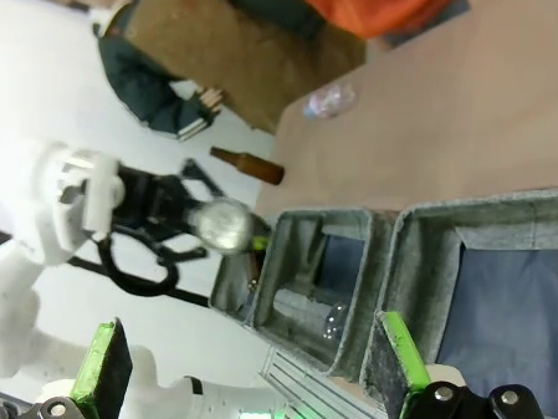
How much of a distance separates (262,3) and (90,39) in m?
0.652

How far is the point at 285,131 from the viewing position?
1.235m

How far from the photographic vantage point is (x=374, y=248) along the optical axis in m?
0.544

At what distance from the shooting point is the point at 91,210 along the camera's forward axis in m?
0.446

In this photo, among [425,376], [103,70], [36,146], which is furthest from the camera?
[103,70]

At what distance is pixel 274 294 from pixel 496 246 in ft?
1.393

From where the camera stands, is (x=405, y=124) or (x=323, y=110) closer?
(x=405, y=124)

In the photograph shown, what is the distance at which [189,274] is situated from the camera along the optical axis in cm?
149.6

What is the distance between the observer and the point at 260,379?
1179 mm

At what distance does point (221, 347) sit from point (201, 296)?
23.8cm

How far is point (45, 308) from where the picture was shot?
4.624 feet

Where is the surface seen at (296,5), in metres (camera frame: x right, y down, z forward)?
(0.063, -0.633, 1.317)

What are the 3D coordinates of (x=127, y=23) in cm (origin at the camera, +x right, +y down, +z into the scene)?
(-46.0, -57.8, 126.4)

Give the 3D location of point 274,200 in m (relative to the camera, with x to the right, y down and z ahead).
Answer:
(-0.012, -0.022, 1.146)

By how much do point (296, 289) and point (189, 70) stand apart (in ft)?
2.911

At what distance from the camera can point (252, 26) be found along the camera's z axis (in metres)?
1.340

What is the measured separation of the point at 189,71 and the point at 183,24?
152 millimetres

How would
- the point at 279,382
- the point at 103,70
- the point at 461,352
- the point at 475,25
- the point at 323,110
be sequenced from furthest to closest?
the point at 103,70 → the point at 279,382 → the point at 323,110 → the point at 475,25 → the point at 461,352

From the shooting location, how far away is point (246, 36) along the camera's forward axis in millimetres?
1336

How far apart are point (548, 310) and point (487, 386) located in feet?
0.331

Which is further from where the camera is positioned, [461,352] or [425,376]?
[461,352]

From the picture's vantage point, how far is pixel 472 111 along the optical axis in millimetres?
570

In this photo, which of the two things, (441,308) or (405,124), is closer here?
(441,308)
